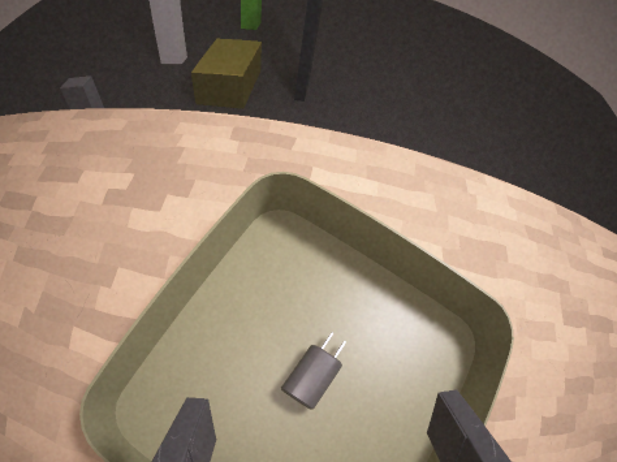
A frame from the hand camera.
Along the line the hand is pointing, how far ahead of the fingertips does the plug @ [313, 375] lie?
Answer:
118 mm forward.
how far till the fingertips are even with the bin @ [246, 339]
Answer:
Around 150 mm to go.
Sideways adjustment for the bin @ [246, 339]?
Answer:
It's 52 mm to the left.
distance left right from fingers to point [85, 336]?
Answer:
It comes to 205 mm to the left.
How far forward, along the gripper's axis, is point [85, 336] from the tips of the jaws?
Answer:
Approx. 134 mm.
